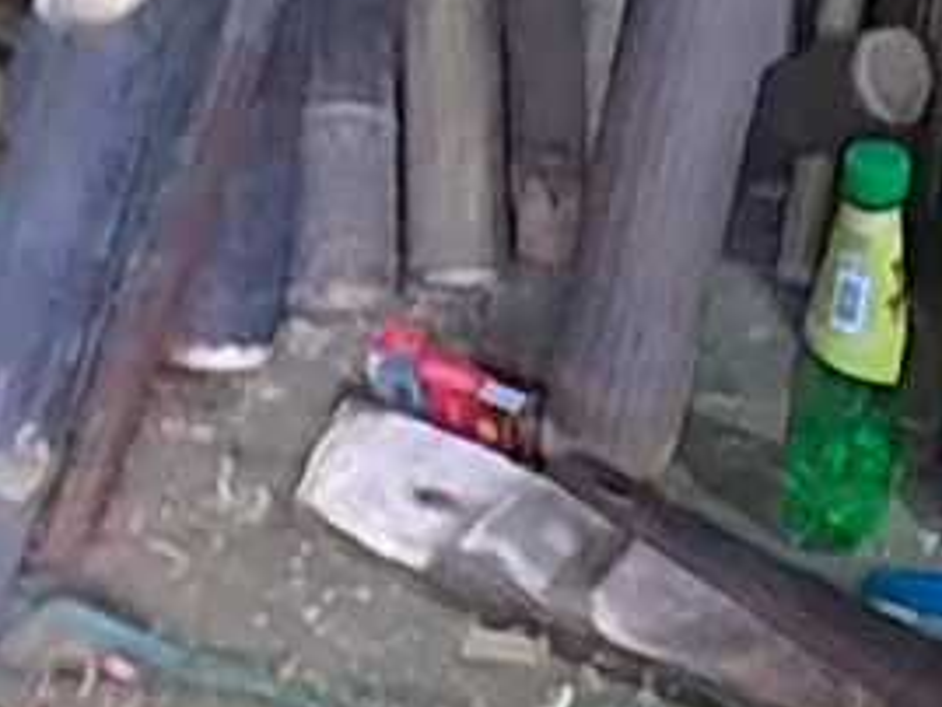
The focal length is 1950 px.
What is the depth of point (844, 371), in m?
0.92
